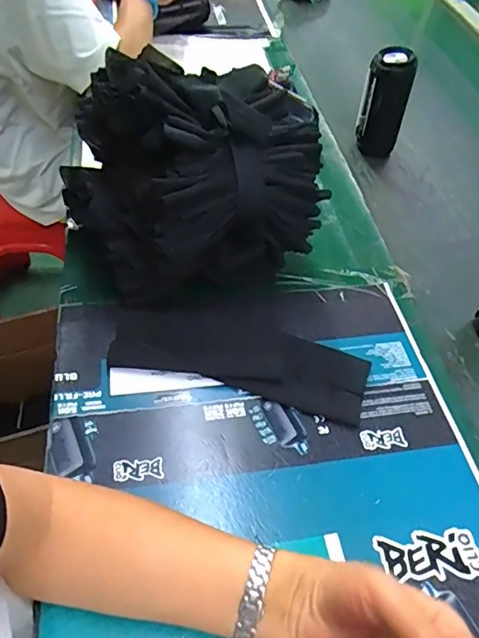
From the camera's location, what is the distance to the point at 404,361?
1.728 ft

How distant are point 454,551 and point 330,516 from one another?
10.3 centimetres

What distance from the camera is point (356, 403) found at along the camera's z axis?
49.2 centimetres

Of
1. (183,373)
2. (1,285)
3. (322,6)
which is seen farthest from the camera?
(1,285)

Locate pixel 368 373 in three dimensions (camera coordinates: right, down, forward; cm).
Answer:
(13.2, 5.5, 51.5)

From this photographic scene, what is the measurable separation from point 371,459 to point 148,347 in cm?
23.9

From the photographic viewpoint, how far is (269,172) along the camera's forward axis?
466 millimetres

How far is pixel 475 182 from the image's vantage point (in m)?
0.75

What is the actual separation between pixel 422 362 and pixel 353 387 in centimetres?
8.5

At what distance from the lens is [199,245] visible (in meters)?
0.48

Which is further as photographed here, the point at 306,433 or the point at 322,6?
the point at 322,6

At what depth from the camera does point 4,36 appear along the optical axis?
724 mm

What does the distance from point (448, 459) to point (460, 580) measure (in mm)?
102

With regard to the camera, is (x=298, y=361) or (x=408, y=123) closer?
(x=298, y=361)

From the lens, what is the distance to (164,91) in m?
0.42

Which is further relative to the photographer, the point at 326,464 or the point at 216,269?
the point at 216,269

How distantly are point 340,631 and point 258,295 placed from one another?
1.073 ft

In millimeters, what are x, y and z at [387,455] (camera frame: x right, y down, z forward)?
(136, 125, 462)

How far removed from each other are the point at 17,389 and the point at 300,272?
813mm

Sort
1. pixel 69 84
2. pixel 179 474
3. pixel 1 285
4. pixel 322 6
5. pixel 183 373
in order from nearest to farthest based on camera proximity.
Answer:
pixel 179 474 → pixel 183 373 → pixel 69 84 → pixel 322 6 → pixel 1 285

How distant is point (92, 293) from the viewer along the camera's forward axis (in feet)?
1.79

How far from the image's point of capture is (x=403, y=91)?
2.266 feet

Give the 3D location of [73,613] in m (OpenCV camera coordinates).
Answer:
(-0.118, 0.209, 0.357)
